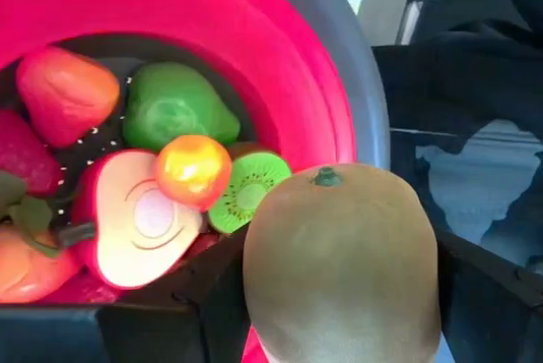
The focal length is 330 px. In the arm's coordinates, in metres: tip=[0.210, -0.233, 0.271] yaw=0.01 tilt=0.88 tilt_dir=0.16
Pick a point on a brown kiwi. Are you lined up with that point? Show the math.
Brown kiwi: at (341, 266)
Going straight down, the gripper lands at: (220, 203)
Error right in the image ~ -0.028 m (as if seen from straight overhead; perspective puts the point's pixel right of the landing spot)
Error up in the image ~ 0.008 m (as if seen from straight overhead; perspective puts the point's pixel below the landing spot)
Image right, in the arm's axes = (cos(yaw), sin(yaw)) = (cos(0.01), sin(0.01)) = (1.000, 0.010)
Image up, in the arm's axes = (-sin(yaw), cos(yaw)) = (-0.010, 1.000)
Move = error right * image right + error up * image up = -0.028 * (1.000, 0.010) + 0.008 * (-0.010, 1.000) = (-0.028, 0.008) m
Goal = tip + move = (0.210, -0.233) + (-0.028, 0.008) = (0.182, -0.225) m
Distance to move = sqrt((-0.028)**2 + 0.008**2) = 0.029 m
Lined up (within 0.02 m)? 0.029 >= 0.02, so no
